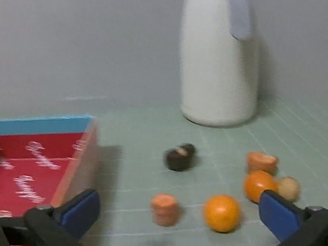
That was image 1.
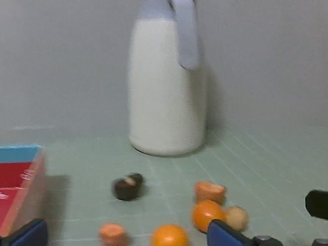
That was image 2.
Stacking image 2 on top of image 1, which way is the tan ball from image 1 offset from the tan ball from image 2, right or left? Right
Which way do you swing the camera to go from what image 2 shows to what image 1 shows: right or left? Left
